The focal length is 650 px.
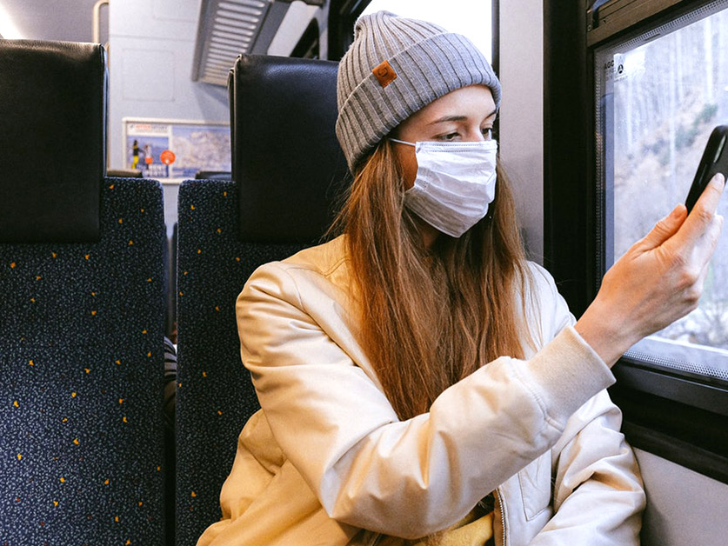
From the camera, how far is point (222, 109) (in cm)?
458

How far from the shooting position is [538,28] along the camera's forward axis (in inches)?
50.6

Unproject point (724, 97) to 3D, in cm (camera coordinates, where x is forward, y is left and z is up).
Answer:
(97, -56, 27)

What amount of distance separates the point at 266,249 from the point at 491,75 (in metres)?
0.57

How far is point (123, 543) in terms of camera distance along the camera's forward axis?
127 cm

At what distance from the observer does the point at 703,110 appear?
3.32ft

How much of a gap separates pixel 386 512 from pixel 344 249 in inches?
17.2

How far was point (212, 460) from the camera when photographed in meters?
1.28

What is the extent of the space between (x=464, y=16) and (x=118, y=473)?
143cm

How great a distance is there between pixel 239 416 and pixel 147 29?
3.91m

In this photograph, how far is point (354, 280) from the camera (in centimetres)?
101

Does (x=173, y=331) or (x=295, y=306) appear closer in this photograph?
(x=295, y=306)

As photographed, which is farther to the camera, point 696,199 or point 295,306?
point 295,306

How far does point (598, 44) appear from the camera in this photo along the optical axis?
121 centimetres

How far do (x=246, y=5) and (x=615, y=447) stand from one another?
2.97 metres

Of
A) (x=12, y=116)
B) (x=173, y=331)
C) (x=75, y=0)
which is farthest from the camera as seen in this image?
(x=75, y=0)

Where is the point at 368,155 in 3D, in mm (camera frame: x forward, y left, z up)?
(1119, -9, 203)

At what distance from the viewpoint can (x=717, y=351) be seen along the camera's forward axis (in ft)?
3.21

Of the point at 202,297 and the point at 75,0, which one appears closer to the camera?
the point at 202,297

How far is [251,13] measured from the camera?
340 centimetres

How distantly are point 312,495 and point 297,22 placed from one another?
10.5ft

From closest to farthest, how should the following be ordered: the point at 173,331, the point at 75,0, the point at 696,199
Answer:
the point at 696,199
the point at 173,331
the point at 75,0

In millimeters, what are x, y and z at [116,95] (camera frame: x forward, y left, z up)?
(4455, 1630, 1181)
